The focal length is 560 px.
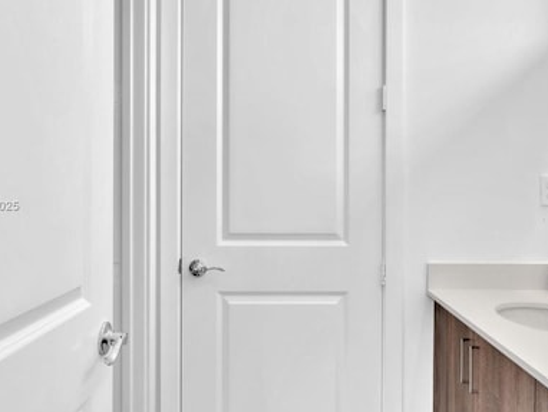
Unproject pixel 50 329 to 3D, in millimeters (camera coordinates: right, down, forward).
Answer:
(-322, 178, 824)

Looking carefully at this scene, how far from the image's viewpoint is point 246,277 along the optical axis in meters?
2.04

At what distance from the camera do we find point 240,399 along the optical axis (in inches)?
80.1

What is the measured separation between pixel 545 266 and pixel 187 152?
4.50 feet

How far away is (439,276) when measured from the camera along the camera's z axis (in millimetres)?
2028

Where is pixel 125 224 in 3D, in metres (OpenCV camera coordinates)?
(-0.50, 0.06, 1.92)

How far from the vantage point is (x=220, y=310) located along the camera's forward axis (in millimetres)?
2051

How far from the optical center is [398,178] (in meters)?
2.01

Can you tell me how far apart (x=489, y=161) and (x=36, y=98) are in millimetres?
1686

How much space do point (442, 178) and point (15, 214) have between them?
163 cm

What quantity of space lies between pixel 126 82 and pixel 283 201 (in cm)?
67

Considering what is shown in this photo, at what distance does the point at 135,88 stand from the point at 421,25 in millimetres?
1047

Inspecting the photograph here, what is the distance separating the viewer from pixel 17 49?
0.72m

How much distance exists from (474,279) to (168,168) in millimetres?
1171

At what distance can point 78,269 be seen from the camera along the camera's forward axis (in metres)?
0.94

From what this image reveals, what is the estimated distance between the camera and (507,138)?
2.04 m

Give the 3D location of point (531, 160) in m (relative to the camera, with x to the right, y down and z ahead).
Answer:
(0.95, -0.17, 2.04)

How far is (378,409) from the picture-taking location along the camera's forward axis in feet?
6.63
